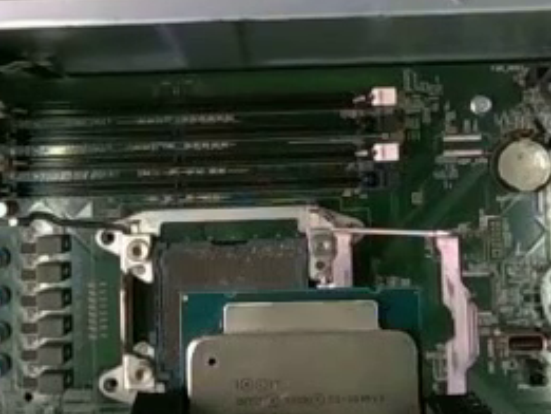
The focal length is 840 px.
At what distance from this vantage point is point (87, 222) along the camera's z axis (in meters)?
0.32

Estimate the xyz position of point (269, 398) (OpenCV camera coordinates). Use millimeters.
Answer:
(-1, 34, 154)

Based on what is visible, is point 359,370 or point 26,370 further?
point 26,370

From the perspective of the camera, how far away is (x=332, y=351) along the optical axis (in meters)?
0.15

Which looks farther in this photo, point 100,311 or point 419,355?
point 100,311

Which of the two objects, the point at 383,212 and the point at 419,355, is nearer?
the point at 419,355

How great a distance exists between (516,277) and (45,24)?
8.58 inches

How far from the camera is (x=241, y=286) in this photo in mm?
323

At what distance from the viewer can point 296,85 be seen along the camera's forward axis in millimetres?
323

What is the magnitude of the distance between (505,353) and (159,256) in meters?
0.14

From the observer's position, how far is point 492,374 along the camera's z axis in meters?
0.33

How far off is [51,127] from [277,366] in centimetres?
19.8

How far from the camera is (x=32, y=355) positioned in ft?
1.07

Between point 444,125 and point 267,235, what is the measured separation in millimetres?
81

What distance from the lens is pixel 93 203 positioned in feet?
1.07

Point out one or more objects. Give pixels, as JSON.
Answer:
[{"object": "cpu cover", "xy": [448, 315]}]

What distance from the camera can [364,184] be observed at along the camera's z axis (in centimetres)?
32.0

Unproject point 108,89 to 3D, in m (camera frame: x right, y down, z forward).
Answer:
(-0.065, -0.046, 0.324)
